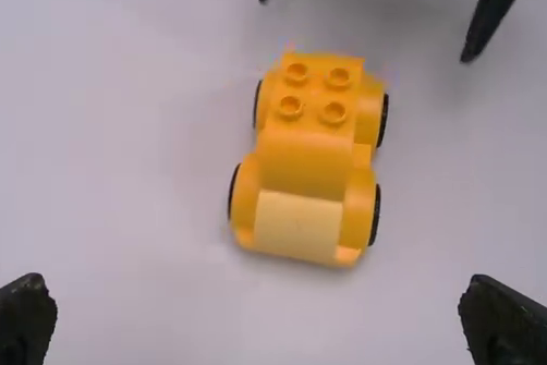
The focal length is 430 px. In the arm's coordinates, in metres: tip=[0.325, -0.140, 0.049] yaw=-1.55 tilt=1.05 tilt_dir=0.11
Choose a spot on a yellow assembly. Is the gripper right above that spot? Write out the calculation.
Yellow assembly: pixel (304, 194)
Spot straight below the gripper: (286, 352)
Error right in the image ≈ 0.012 m
Error up in the image ≈ 0.049 m
Image right, in the arm's axes = (cos(yaw), sin(yaw)) = (cos(-1.55), sin(-1.55)) = (0.021, -1.000)
Image up, in the arm's axes = (-sin(yaw), cos(yaw)) = (1.000, 0.021)
Move = error right · image right + error up · image up = 0.012 · (0.021, -1.000) + 0.049 · (1.000, 0.021) = (0.049, -0.011) m
Goal = tip + move = (0.325, -0.140) + (0.049, -0.011) = (0.374, -0.151) m
Distance to move = √(0.049² + (-0.011)²) = 0.050 m
Lined up (within 0.02 m)? 0.050 ≥ 0.02, so no
